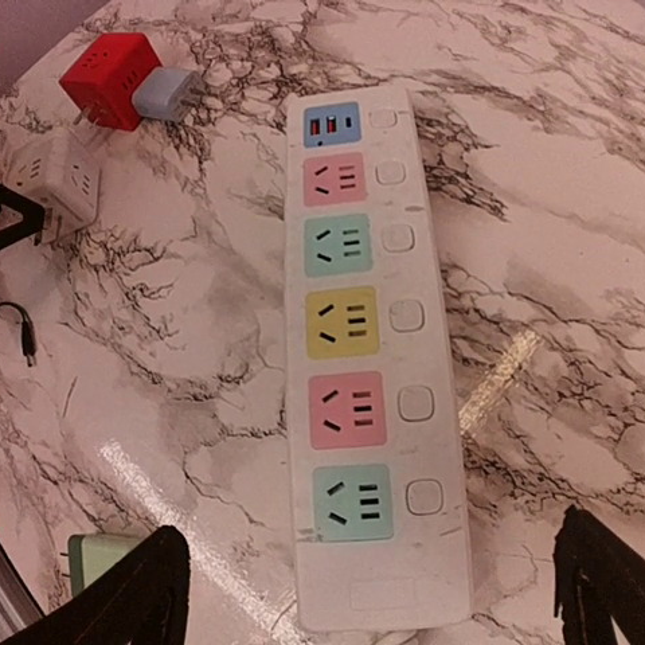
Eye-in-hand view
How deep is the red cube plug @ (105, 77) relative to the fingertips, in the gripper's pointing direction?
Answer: 0.263 m
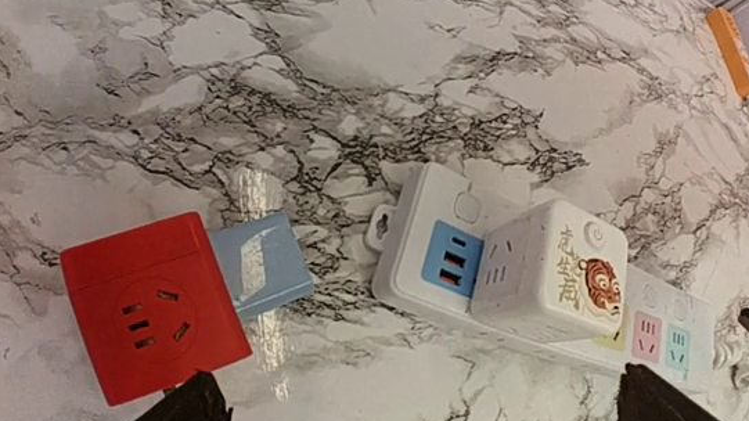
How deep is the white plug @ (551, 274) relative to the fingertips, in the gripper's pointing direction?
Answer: 0.091 m
